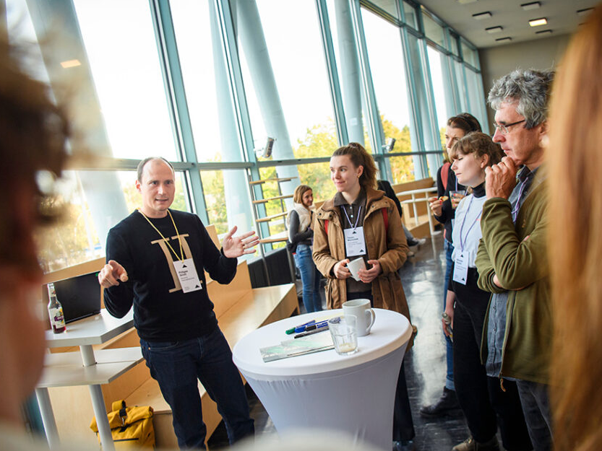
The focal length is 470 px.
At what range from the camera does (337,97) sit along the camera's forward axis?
29.4 ft

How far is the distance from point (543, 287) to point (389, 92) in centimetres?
1019

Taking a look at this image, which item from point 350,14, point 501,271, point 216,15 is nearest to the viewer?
point 501,271

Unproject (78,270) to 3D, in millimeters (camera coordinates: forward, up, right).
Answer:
(3075, -294, -1458)

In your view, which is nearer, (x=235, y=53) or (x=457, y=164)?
(x=457, y=164)

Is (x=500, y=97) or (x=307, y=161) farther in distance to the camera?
(x=307, y=161)

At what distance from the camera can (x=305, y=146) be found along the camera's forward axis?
25.8 ft

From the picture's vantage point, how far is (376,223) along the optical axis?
8.74 ft

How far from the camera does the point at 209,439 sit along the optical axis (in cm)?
306

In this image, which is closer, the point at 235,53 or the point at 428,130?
the point at 235,53

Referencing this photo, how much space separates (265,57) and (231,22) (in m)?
0.70

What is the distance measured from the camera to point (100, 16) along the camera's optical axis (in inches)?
177

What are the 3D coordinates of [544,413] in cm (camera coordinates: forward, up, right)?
(165, -68, 88)

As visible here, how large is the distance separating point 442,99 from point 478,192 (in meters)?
13.5

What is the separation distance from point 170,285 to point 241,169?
411 centimetres

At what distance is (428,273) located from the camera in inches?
271

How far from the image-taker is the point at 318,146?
8290mm

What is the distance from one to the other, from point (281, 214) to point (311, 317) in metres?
3.98

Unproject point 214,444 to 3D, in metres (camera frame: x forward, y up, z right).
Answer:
(3.00, -1.42, -0.56)

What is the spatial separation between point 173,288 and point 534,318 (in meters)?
1.65

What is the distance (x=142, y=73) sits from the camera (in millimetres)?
4921

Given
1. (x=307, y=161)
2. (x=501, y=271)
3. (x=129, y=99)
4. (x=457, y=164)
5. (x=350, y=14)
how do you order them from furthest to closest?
(x=350, y=14) > (x=307, y=161) > (x=129, y=99) > (x=457, y=164) > (x=501, y=271)

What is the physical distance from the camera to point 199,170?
547 cm
